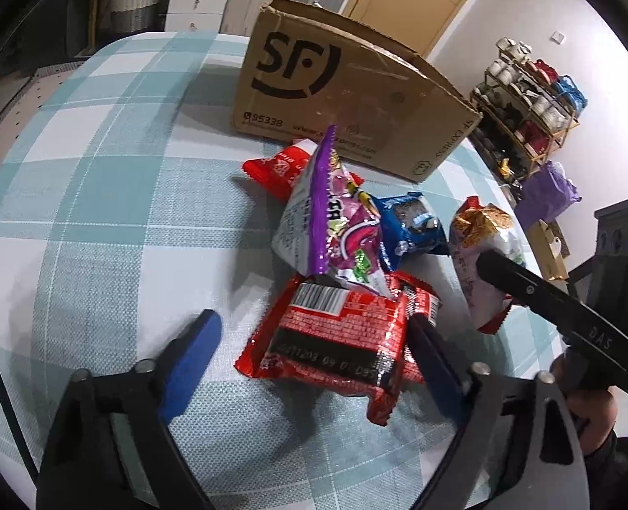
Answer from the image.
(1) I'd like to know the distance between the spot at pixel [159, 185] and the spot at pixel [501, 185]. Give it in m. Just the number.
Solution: 1.262
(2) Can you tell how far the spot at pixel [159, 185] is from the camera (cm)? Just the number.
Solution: 14.3
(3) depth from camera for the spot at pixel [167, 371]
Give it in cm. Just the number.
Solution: 6.7
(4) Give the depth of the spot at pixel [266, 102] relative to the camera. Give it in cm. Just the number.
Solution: 16.1
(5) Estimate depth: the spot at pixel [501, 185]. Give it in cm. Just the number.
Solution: 91.6
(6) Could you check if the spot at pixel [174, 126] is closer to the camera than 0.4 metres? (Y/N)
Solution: Y
